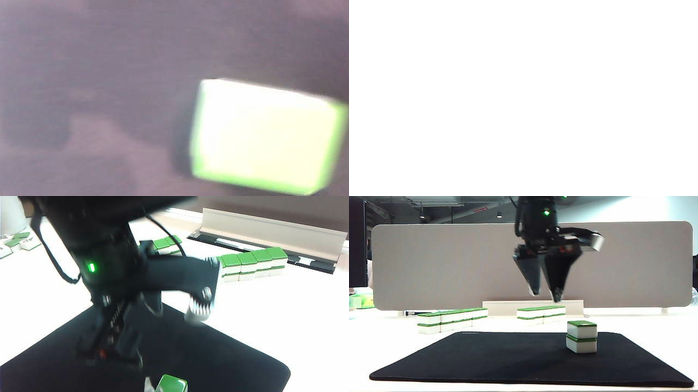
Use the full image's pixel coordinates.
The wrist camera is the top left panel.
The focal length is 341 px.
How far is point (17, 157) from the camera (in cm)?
18.1
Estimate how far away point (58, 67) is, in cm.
16.4
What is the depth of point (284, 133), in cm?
12.2
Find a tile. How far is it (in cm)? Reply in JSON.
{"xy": [264, 136], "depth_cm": 12.3}
